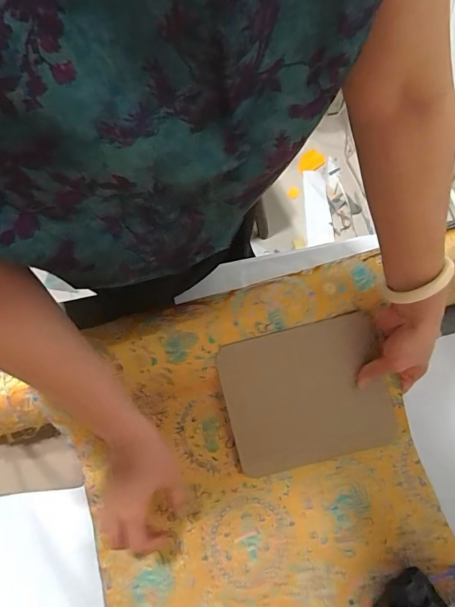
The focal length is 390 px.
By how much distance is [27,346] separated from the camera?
35.4cm

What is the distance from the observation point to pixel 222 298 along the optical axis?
50.3 centimetres

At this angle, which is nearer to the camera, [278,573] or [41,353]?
[41,353]

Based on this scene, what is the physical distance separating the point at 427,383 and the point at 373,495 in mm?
161

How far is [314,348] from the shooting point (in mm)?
501

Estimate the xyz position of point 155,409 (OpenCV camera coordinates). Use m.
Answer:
(-0.089, 0.130, 0.504)

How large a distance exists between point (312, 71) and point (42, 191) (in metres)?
0.17

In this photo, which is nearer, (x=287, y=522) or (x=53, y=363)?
(x=53, y=363)

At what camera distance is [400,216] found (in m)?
0.38

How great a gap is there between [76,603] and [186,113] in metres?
0.54

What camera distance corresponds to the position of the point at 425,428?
0.52 m

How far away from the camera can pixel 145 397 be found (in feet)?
1.61

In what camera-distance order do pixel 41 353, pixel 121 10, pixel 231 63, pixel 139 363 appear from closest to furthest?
1. pixel 121 10
2. pixel 231 63
3. pixel 41 353
4. pixel 139 363

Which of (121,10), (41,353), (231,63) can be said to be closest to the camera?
(121,10)

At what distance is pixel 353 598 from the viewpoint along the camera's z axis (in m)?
0.47

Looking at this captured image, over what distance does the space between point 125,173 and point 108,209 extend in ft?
0.11

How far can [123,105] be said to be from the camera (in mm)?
198

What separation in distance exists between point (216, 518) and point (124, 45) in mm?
499

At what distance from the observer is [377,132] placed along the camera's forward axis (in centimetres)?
34.4

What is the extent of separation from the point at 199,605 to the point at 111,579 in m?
0.11

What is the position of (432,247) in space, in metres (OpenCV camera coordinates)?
(0.204, -0.056, 0.378)

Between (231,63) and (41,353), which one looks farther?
(41,353)

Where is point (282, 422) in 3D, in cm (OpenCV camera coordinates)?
(7.1, 15.0, 50.9)
